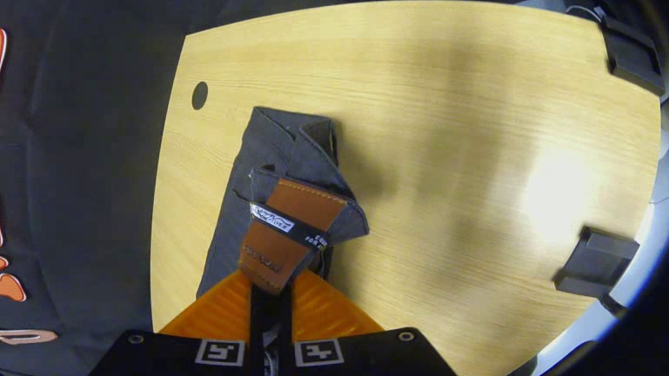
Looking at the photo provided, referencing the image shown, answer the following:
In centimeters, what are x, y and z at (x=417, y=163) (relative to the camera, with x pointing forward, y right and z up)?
(24.3, 7.5, 2.2)

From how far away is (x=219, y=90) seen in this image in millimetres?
405

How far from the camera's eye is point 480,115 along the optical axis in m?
0.206

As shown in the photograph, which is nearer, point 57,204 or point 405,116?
point 405,116

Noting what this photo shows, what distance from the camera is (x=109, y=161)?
0.436 metres

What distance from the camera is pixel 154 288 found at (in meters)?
0.642

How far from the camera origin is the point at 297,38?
0.310m

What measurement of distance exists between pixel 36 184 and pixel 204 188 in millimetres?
357

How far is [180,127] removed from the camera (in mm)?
485

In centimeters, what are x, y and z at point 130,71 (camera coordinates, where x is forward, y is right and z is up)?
(39.3, -39.3, 25.5)

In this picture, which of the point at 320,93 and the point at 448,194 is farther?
the point at 320,93

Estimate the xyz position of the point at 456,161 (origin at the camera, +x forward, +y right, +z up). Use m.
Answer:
(0.223, 0.106, 0.021)

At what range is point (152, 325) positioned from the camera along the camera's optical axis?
28.60 inches

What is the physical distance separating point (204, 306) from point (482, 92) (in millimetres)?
252

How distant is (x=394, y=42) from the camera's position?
24.0 centimetres

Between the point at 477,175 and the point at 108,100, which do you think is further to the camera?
the point at 108,100

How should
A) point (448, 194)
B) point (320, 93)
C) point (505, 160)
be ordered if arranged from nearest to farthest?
point (505, 160), point (448, 194), point (320, 93)

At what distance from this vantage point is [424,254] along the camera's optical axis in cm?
24.2

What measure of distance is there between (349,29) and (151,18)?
43.3cm

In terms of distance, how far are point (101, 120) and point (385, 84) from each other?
515mm

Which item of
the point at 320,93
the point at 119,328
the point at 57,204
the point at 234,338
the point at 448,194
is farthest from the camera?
the point at 119,328

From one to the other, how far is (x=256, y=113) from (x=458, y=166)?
260 millimetres

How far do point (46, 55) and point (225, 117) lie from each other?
1.214 feet
